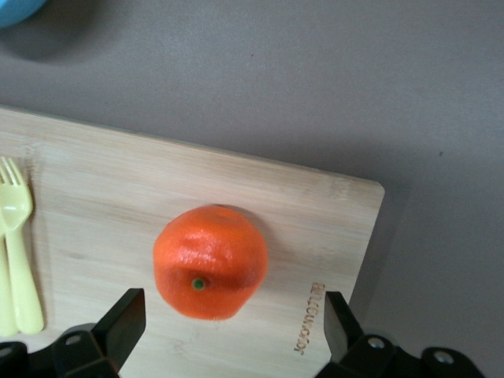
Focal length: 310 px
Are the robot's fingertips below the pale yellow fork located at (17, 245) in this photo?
Yep.
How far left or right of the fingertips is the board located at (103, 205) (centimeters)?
It's 11 centimeters to the left.
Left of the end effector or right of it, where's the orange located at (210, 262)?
Looks like left.
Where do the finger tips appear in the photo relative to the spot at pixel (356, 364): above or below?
The finger tips appear above the spot at pixel (356, 364) in the photo.
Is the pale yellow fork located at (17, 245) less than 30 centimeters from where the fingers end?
Yep.
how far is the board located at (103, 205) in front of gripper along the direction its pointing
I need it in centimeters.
Something like 7 centimeters.
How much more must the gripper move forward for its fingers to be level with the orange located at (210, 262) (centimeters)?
2 centimeters forward.
